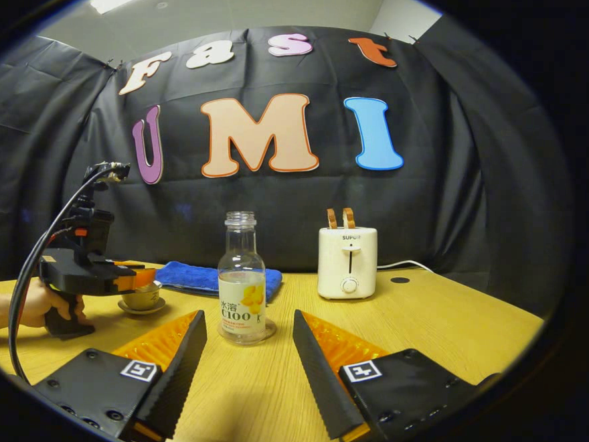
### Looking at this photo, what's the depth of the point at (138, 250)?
The camera is 649 mm from the point at (138, 250).

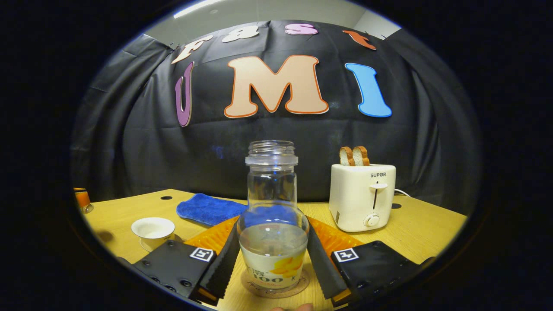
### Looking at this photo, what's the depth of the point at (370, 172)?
The camera is 240 mm from the point at (370, 172).

